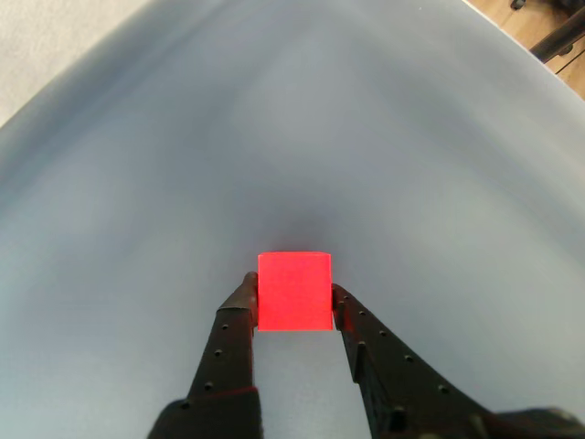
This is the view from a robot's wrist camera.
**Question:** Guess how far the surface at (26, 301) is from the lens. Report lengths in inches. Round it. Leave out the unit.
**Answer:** 6

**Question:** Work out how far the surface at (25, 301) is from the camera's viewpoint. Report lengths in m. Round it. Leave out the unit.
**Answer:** 0.14

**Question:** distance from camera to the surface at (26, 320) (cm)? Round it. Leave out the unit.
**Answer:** 14

